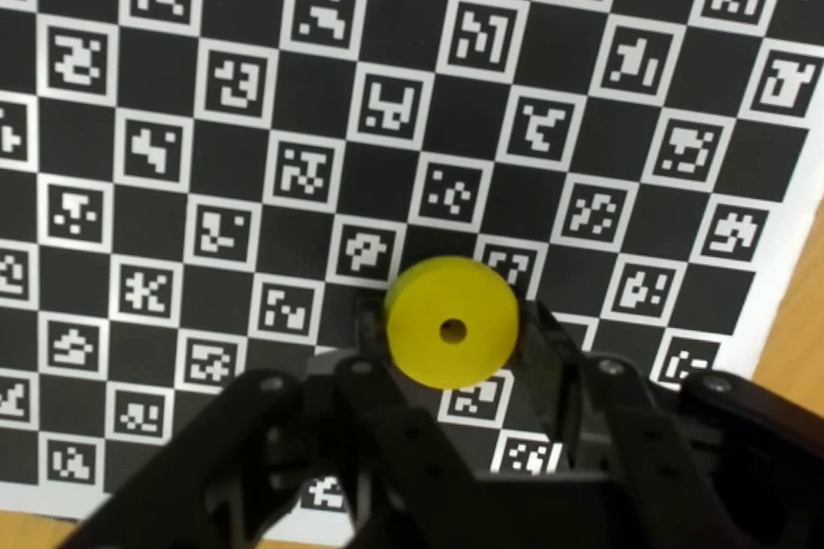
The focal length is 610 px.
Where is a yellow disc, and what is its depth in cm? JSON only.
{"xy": [450, 305], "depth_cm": 15.7}
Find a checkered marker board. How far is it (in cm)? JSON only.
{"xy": [153, 148], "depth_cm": 15.8}
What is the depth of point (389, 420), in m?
0.101
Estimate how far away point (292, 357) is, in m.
0.177
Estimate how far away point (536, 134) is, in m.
0.158
